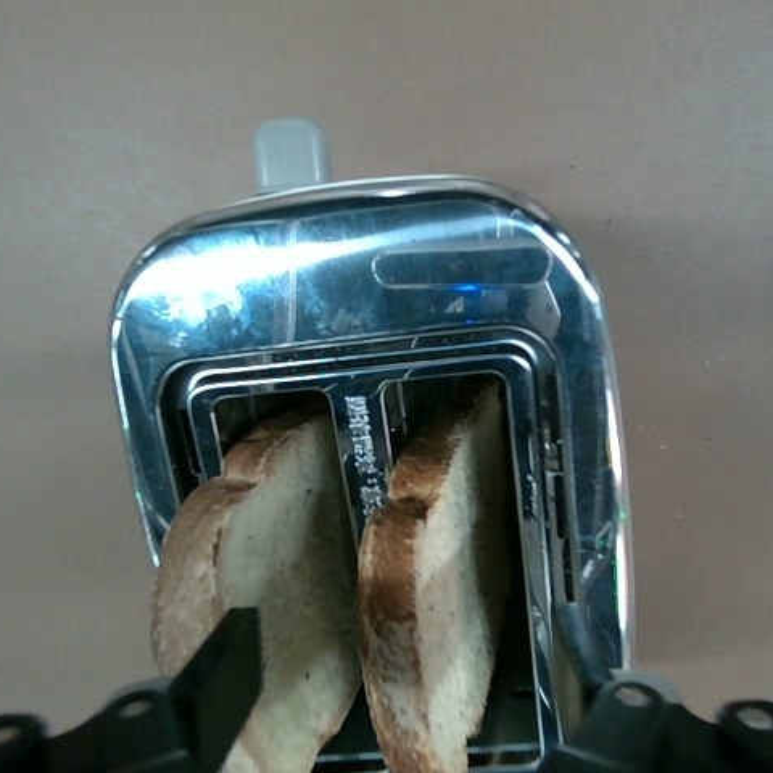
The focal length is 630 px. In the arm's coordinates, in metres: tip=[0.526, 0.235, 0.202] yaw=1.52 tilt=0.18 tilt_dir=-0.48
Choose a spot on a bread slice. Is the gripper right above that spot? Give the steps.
Bread slice: pixel (432, 551)
Spot straight below the gripper: (407, 629)
Gap right in the picture ~ 0.006 m
Gap up in the picture ~ 0.018 m
Picture right, in the arm's axes = (cos(yaw), sin(yaw)) = (cos(1.52), sin(1.52)) = (0.051, 0.999)
Picture up, in the arm's axes = (-sin(yaw), cos(yaw)) = (-0.999, 0.051)
Move = gap right * picture right + gap up * picture up = 0.006 * (0.051, 0.999) + 0.018 * (-0.999, 0.051) = (-0.018, 0.007) m
Goal = tip + move = (0.526, 0.235) + (-0.018, 0.007) = (0.508, 0.242) m
Length of the move = sqrt((-0.018)**2 + 0.007**2) = 0.019 m
Lined up (within 0.02 m)? 0.019 < 0.02, so yes
